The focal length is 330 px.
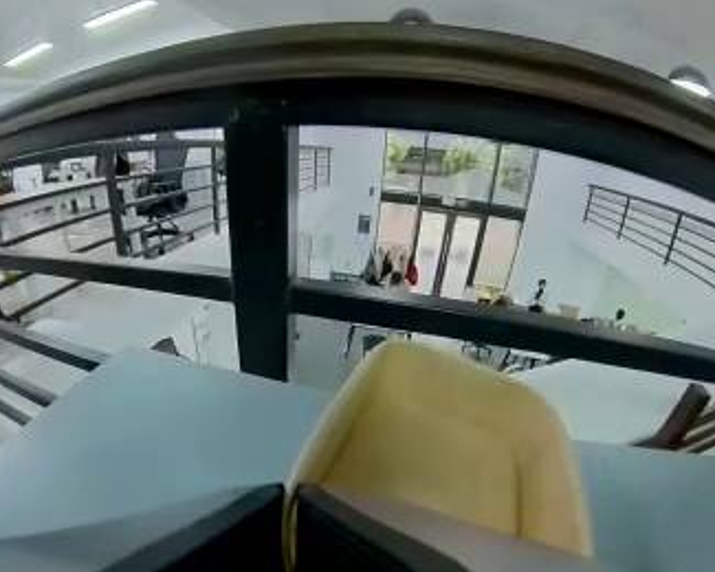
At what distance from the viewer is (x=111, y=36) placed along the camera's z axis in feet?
12.830

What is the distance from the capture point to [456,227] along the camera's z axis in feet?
25.783

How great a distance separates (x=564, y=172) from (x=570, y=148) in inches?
329.60

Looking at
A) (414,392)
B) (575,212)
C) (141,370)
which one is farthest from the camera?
(575,212)

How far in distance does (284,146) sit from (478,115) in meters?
0.159

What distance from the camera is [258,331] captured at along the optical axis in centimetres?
34.2

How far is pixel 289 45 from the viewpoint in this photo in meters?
0.232

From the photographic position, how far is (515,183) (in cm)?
734.7

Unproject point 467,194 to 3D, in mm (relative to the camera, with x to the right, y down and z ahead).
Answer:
(2516, -2074, 7578)

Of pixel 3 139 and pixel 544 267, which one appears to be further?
pixel 544 267

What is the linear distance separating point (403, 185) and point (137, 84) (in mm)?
7794

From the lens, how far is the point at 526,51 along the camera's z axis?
217mm

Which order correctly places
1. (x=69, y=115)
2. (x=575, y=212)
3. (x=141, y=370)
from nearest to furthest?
(x=141, y=370) → (x=69, y=115) → (x=575, y=212)

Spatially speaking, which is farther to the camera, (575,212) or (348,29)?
(575,212)

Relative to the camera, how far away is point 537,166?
700.8 cm

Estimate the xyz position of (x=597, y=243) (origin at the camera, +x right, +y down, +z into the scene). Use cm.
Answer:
(512.7, -98.6, 664.1)

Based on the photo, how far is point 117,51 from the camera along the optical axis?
432.3 cm

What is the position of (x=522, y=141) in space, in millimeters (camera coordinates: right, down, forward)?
(131, -112, 249)

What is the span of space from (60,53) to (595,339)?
755.1 centimetres

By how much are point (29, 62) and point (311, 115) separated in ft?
25.119

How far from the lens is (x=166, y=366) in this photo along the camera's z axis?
230 mm

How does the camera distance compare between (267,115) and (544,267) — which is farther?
(544,267)
